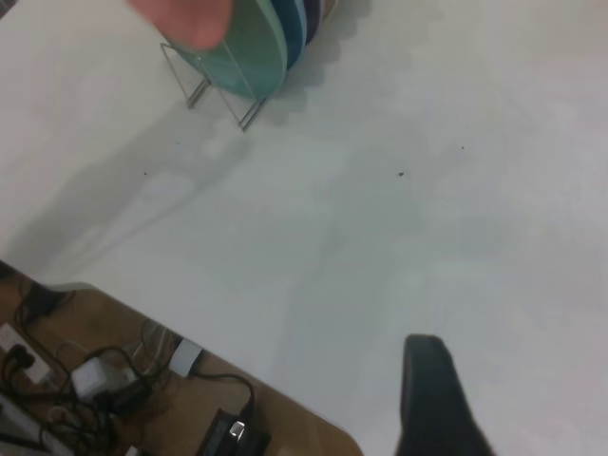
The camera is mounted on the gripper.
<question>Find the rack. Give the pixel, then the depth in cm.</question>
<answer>(201, 88), 71.6 centimetres</answer>
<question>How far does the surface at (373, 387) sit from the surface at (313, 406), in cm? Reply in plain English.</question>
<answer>Straight-line distance, the surface at (313, 406) to the surface at (373, 387): 5.5 centimetres.</answer>
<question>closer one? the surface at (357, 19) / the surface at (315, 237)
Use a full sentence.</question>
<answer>When the surface at (357, 19) and the surface at (315, 237) are compared by distance to the camera, the closer is the surface at (315, 237).</answer>
